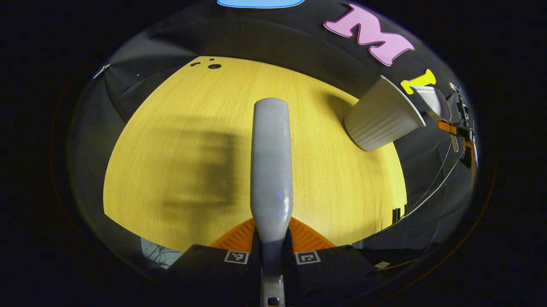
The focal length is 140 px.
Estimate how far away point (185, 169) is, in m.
0.211
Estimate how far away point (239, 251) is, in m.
0.074
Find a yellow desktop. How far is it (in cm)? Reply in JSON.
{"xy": [183, 140], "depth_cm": 23.3}
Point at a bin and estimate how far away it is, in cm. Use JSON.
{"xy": [382, 117], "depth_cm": 26.7}
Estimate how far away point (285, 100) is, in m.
0.372
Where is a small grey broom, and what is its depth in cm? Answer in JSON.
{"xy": [272, 162], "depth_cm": 11.5}
